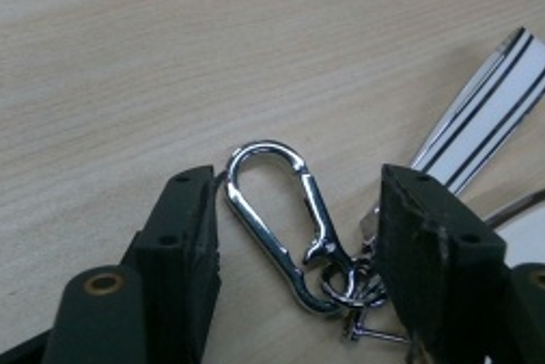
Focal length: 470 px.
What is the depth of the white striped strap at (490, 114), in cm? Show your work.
Physical size: about 1.8 cm
Edge pixels: (462, 91), (512, 133)
Size in the image = sqrt((512 - 462)^2 + (133 - 91)^2) = 65 px
Distance = focal length * physical size / size in the image = 470 * 1.8 / 65 = 13.0 cm
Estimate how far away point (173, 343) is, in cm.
7.2
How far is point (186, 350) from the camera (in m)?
0.07
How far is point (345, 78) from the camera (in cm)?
14.4
